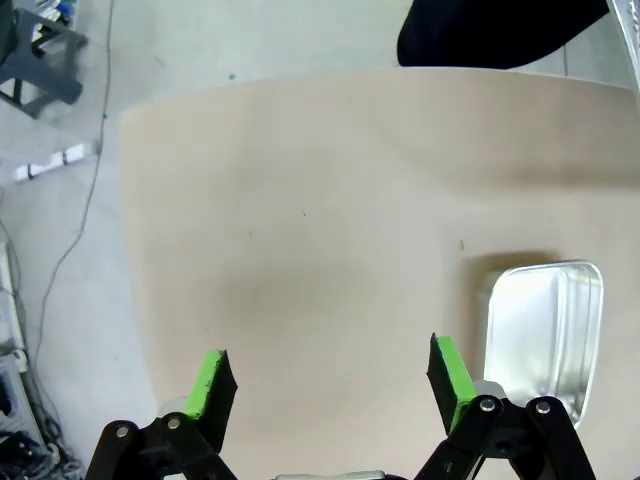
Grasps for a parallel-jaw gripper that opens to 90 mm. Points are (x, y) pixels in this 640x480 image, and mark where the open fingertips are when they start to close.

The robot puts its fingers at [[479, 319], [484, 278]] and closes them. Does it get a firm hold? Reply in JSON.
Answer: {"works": false, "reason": "finger_hits_object"}

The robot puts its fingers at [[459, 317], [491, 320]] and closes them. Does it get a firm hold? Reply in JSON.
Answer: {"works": true}

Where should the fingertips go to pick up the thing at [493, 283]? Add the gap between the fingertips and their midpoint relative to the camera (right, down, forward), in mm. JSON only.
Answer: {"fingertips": [[463, 297], [500, 300]], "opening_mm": 39, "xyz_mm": [148, 49, 307]}

